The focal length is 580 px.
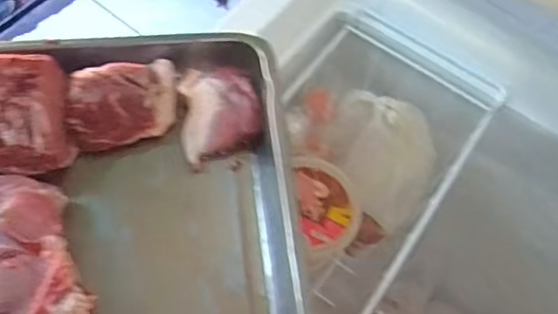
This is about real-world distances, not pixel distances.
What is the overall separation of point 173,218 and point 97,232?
7.1 centimetres

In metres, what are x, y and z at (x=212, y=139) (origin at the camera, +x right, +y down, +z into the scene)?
(-0.066, -0.017, 0.561)

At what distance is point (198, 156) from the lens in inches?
21.91

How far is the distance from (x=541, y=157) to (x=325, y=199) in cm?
25.4

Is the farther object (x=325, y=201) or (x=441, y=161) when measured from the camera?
(x=441, y=161)

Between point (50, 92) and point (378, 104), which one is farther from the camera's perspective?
point (378, 104)

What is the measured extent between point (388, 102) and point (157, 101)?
0.885 ft

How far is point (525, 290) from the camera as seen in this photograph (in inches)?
35.92

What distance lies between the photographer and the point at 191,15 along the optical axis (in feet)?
5.277

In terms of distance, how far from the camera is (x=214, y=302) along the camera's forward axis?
1.680 feet

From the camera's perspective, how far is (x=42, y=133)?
0.500 metres

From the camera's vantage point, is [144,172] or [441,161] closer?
[144,172]

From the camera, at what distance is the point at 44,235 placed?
1.512 ft

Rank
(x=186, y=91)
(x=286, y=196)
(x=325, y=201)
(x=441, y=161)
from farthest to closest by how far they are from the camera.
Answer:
(x=441, y=161), (x=325, y=201), (x=186, y=91), (x=286, y=196)

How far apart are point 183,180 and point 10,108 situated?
17.2 centimetres

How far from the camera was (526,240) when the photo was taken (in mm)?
829

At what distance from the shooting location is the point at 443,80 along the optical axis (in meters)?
0.697

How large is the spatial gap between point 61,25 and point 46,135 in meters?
1.143

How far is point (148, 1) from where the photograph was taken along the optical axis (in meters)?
1.648

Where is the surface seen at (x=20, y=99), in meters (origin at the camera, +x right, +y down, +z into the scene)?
(-0.235, -0.051, 0.502)

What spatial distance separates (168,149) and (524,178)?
17.39 inches

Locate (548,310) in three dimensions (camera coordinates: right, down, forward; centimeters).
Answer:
(38.9, 22.2, 91.8)

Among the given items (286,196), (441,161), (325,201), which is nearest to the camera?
(286,196)
